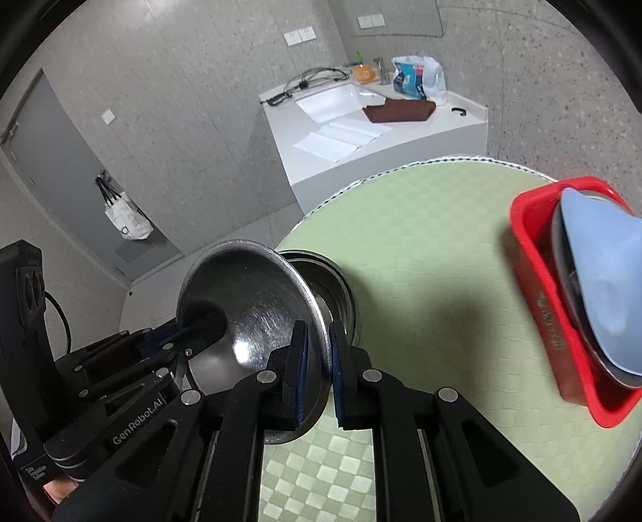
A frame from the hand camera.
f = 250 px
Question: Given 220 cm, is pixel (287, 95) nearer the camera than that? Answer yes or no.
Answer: yes

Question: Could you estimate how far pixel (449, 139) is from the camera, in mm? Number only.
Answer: 464

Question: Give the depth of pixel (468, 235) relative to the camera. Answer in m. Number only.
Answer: 0.214

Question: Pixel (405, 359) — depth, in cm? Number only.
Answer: 17.6

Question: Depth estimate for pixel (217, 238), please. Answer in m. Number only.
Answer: 1.743

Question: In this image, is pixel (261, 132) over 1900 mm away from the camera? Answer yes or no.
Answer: no

